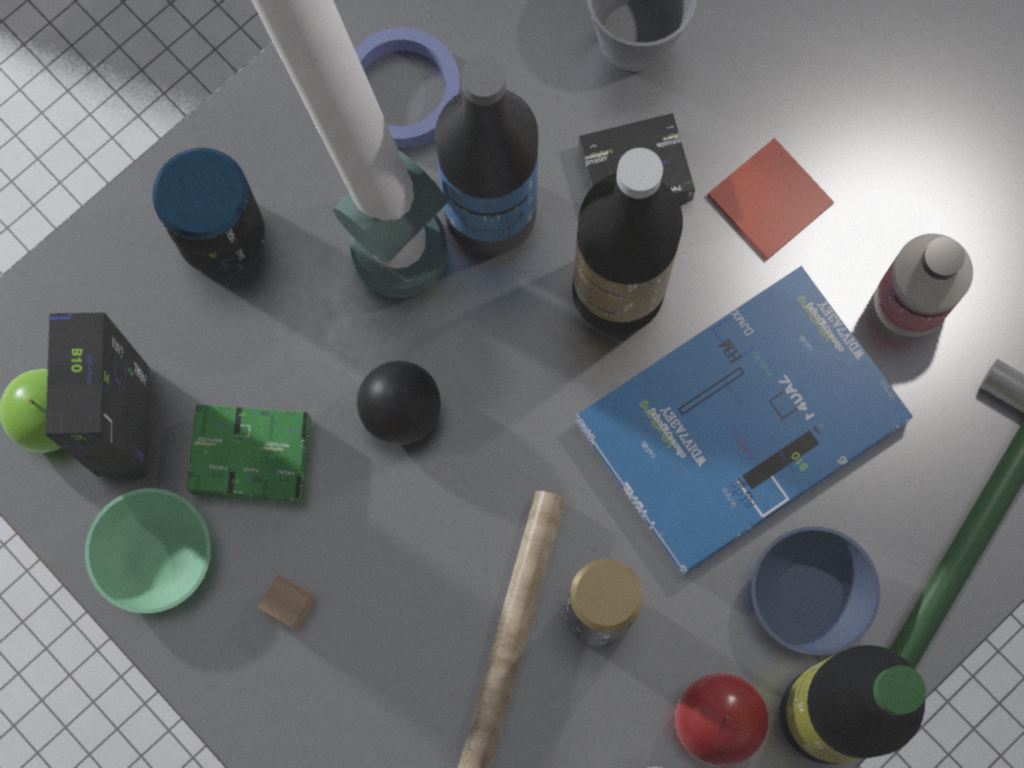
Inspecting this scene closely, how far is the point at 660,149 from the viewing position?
5.216ft

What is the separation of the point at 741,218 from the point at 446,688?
45.1 centimetres

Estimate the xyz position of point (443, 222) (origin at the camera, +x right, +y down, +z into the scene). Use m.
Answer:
(-0.057, -0.133, 1.607)

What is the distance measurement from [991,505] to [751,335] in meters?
0.23

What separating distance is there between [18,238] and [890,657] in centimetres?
141.0

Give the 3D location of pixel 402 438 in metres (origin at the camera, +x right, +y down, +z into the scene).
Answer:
(-0.086, 0.043, 1.521)

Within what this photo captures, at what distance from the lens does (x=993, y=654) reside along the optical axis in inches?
89.17

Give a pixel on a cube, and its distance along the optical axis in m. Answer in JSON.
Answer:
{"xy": [286, 602], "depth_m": 1.508}

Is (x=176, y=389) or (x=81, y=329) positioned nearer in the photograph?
(x=81, y=329)

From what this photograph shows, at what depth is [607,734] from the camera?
59.65 inches

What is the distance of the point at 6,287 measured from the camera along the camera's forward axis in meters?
1.60

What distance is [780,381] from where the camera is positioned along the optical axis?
155.0 centimetres

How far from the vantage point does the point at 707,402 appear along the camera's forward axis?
5.073 feet

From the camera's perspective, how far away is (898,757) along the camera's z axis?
88.18 inches

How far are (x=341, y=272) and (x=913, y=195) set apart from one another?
477 millimetres

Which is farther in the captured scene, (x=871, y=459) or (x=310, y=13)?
(x=871, y=459)

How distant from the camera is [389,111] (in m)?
1.63

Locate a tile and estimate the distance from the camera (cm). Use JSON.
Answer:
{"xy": [770, 199], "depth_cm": 160.2}

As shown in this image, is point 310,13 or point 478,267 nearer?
point 310,13
